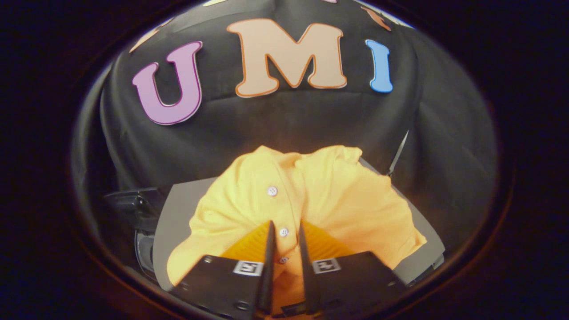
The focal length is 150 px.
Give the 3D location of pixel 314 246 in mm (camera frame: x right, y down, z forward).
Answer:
(18, 66, 89)

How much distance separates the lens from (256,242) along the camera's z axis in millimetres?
95

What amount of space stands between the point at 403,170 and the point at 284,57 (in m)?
1.11

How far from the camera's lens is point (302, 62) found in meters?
0.33

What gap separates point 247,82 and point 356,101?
41.0 cm

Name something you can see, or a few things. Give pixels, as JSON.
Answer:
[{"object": "yellow shirt", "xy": [311, 200]}]

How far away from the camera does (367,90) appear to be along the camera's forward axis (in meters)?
0.45

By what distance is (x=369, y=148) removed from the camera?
66.3cm

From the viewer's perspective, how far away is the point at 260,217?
138 mm

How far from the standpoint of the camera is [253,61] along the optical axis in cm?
30.1

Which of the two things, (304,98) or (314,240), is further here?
(304,98)

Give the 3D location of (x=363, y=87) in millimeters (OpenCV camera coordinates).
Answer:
(295, -352, 438)

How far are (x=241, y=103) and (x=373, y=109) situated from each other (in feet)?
1.76

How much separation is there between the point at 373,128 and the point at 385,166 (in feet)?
1.38

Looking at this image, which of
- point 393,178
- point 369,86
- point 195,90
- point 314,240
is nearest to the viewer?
point 314,240

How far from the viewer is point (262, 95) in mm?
389

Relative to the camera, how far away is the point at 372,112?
527mm

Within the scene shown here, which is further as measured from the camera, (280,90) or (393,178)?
(393,178)
